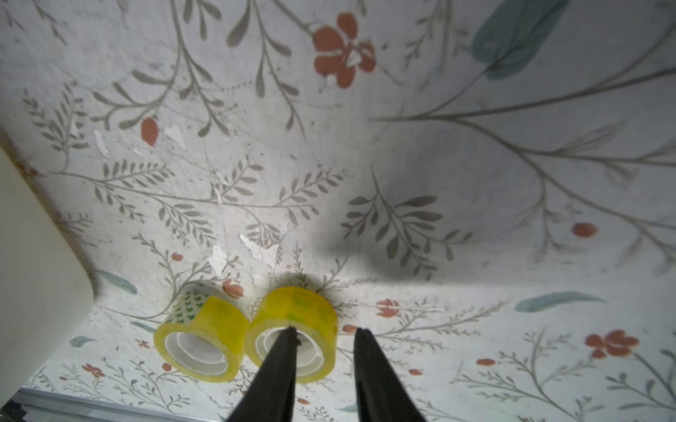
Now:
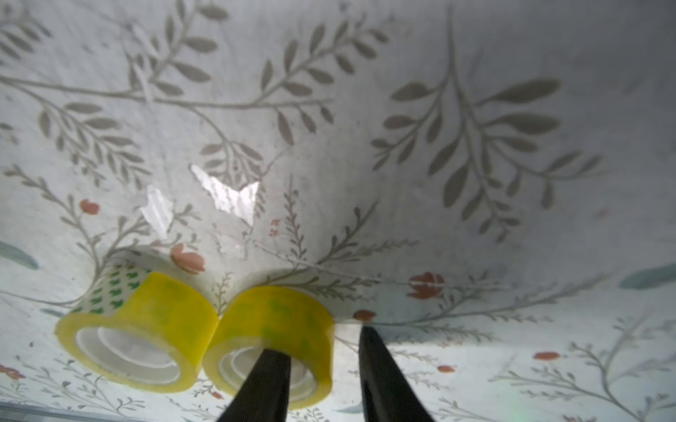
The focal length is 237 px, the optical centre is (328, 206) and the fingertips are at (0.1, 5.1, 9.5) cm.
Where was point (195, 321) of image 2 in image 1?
[237, 329]
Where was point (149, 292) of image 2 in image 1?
[208, 310]
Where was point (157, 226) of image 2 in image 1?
[216, 268]
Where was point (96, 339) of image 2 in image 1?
[175, 343]
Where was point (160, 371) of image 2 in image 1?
[213, 366]
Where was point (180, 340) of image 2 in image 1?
[228, 341]
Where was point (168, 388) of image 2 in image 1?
[219, 378]
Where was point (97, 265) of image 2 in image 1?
[175, 292]
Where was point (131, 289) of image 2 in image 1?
[198, 307]
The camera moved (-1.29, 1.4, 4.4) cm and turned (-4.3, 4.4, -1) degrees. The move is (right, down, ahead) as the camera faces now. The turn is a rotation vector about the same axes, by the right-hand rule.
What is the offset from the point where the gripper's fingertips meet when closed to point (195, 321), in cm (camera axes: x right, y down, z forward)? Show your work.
In image 1: (237, 329)
Lens distortion: small
Without the rotation = (237, 329) rotated by (4.3, -4.4, 1) degrees = (217, 309)
Shift in x = 217 - 195 = 22 px
Pixels from centre = 217 - 328 = -111 px
Depth = (focal length * move right - pixels from centre * move ahead) / shift = (237 * (-1.29) - (-111) * 4.4) / 22 = (-305.73 - (-488.4)) / 22 = 182.67 / 22 = 8.3 cm
Right of the camera ~ -4.6 cm
Down from the camera ~ 3.8 cm
From the fingertips = (right, down, depth) - fingertips = (-4.6, 3.8, 8.3) - (0.1, 5.1, 9.5) = (-4.7, -1.3, -1.2) cm
If I closed now, would that point be between the fingertips? maybe
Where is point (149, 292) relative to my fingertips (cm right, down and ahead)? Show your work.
In image 1: (208, 310)
Lens distortion: small
Without the rotation = (208, 310) rotated by (4.3, -4.4, 1) degrees = (187, 291)
Shift in x = 187 - 149 = 38 px
Pixels from centre = 187 - 328 = -141 px
Depth = (focal length * move right - pixels from centre * move ahead) / shift = (237 * (-1.29) - (-141) * 4.4) / 38 = (-305.73 - (-620.4)) / 38 = 314.67 / 38 = 8.3 cm
Right of the camera ~ -6.2 cm
Down from the camera ~ 2.8 cm
From the fingertips = (right, down, depth) - fingertips = (-6.2, 2.8, 8.3) - (0.1, 5.1, 9.5) = (-6.3, -2.3, -1.2) cm
If I closed now, would that point be between the fingertips? no
